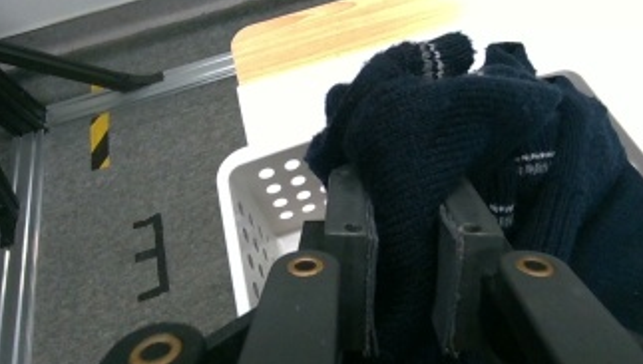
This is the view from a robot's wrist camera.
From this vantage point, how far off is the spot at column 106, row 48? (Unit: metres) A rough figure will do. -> 1.36
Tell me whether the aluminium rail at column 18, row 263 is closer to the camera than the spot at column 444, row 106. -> No
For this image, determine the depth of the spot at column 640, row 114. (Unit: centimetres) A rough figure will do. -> 30
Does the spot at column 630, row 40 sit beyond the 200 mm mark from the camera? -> Yes
